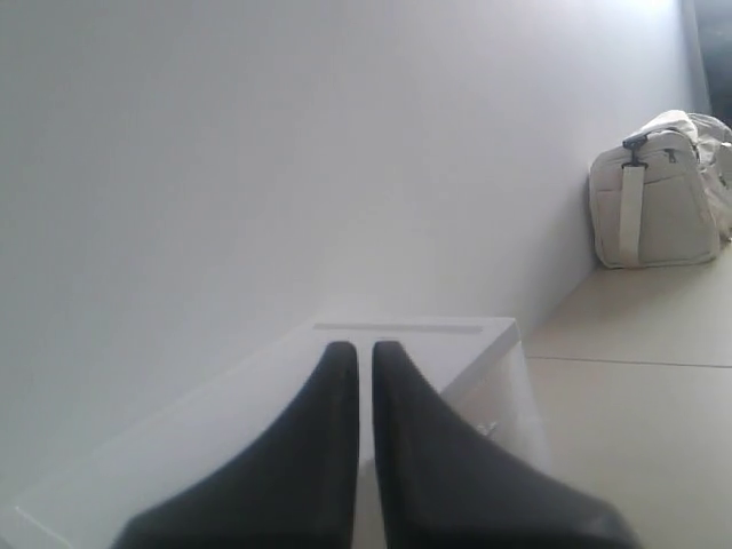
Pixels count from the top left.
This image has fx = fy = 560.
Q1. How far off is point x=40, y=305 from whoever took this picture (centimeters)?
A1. 42.0 centimeters

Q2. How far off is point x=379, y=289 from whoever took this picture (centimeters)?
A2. 70.6 centimeters

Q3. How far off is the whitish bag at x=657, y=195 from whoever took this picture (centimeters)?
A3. 117.2 centimeters

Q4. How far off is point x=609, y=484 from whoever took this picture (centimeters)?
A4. 60.9 centimeters

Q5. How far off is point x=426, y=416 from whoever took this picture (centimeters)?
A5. 8.0 centimeters

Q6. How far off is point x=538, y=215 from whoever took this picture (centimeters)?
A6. 106.5 centimeters

